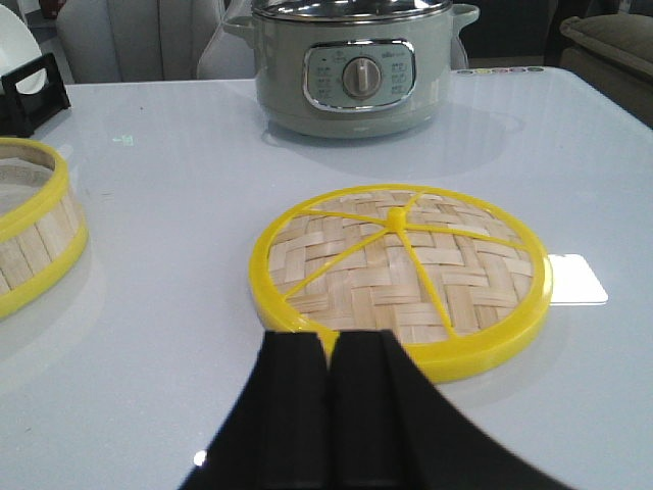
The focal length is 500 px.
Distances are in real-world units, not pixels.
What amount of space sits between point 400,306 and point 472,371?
57 mm

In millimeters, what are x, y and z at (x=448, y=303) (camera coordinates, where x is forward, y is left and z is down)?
(323, -80, 45)

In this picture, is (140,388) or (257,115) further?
(257,115)

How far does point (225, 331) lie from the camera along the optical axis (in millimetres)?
351

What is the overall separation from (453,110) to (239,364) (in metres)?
0.506

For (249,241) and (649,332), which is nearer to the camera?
(649,332)

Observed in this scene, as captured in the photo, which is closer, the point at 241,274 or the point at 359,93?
the point at 241,274

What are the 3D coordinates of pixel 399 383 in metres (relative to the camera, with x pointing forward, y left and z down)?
(0.090, -0.014, 0.027)

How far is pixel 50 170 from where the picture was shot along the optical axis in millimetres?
464

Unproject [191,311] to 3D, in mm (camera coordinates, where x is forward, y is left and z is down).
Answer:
(368, 96, 57)

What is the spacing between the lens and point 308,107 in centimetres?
57.3

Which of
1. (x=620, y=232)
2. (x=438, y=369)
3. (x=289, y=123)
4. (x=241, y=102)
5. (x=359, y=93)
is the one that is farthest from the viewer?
(x=241, y=102)

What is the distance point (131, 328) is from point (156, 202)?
0.607 ft

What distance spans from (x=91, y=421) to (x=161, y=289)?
11.9cm

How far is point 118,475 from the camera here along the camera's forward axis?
0.865ft

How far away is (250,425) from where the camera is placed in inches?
3.21

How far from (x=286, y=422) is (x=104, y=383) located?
0.904ft

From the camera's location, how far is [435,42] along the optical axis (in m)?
0.566

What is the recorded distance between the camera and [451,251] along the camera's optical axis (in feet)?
1.167

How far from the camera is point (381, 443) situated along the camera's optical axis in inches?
3.15

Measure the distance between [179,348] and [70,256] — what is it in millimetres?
146

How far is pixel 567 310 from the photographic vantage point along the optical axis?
0.355 m

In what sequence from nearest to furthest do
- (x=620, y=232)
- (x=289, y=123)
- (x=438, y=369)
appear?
(x=438, y=369) < (x=620, y=232) < (x=289, y=123)
